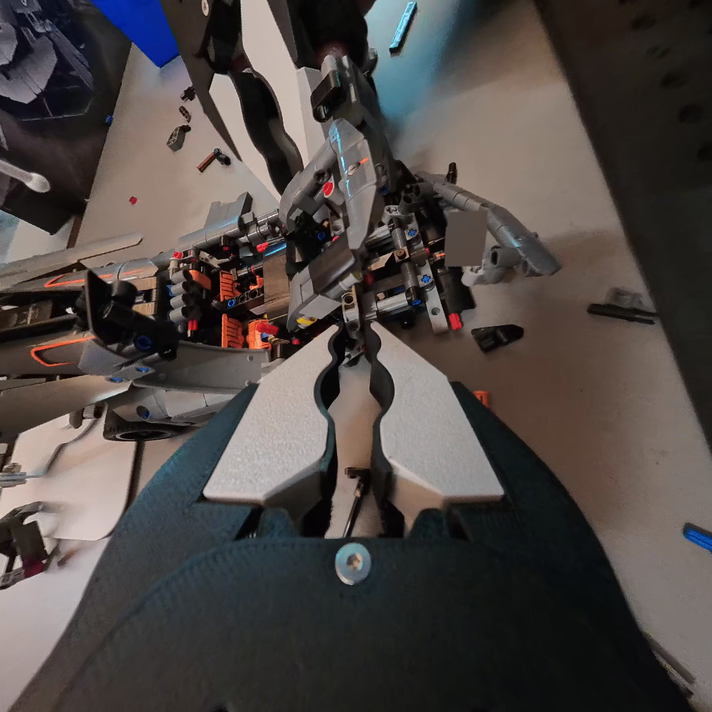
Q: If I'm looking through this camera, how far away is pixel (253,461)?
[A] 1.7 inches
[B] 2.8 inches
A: B
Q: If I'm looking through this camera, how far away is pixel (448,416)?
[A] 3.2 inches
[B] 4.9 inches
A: A
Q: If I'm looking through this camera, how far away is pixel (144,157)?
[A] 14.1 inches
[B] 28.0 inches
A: A
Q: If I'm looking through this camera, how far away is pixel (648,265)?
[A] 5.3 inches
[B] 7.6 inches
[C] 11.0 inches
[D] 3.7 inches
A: A
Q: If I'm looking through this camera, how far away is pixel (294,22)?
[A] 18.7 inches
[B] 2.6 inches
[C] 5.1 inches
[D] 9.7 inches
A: C
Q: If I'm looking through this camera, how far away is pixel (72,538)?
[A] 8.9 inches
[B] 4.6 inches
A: A
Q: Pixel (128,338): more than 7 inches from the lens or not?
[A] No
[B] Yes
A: A
